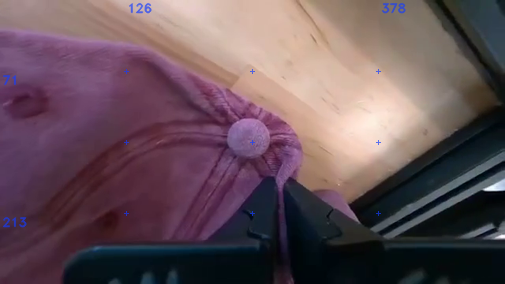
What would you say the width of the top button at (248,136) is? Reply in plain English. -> Somewhere near 2.0 cm.
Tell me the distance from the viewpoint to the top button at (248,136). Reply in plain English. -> The camera is 11.9 cm from the top button at (248,136).
